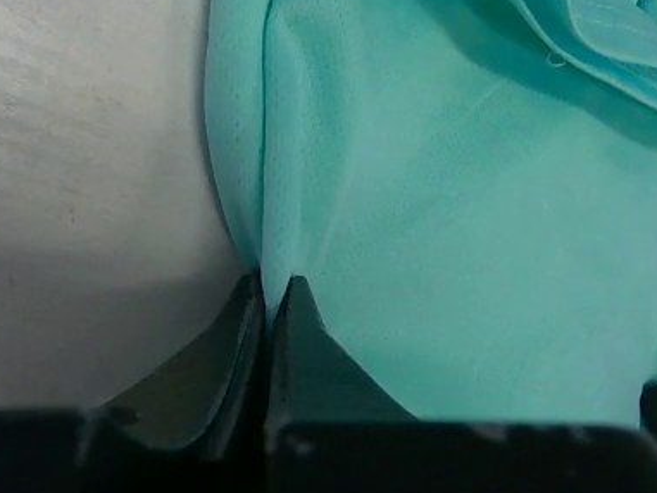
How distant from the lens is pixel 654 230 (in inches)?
9.53

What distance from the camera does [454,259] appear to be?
0.183 metres

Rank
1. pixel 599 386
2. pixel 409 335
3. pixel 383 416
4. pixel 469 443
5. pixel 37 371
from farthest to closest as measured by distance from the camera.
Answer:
1. pixel 599 386
2. pixel 409 335
3. pixel 37 371
4. pixel 383 416
5. pixel 469 443

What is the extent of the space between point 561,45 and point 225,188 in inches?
3.33

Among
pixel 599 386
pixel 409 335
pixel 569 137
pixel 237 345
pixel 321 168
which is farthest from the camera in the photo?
pixel 599 386

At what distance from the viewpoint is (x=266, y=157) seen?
142mm

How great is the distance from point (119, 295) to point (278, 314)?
0.121 ft

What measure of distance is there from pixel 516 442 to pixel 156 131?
11.3 centimetres

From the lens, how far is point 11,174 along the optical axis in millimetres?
118

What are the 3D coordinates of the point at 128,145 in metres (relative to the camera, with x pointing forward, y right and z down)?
(0.130, -0.039, -0.020)

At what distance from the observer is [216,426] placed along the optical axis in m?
0.071

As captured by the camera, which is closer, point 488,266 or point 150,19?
point 150,19

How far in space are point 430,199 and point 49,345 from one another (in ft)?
0.316

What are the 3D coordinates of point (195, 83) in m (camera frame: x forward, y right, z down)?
(0.136, -0.027, -0.033)

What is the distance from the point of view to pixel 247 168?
5.54 inches

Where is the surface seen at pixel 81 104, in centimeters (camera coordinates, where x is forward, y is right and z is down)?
(12.3, -4.6, -2.6)

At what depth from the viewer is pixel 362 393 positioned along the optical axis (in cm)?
8.4

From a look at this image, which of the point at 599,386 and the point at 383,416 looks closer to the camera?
the point at 383,416

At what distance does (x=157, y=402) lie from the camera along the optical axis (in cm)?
7.9

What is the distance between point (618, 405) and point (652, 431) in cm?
2.2

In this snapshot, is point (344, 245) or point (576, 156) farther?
point (576, 156)

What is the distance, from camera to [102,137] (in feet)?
0.415
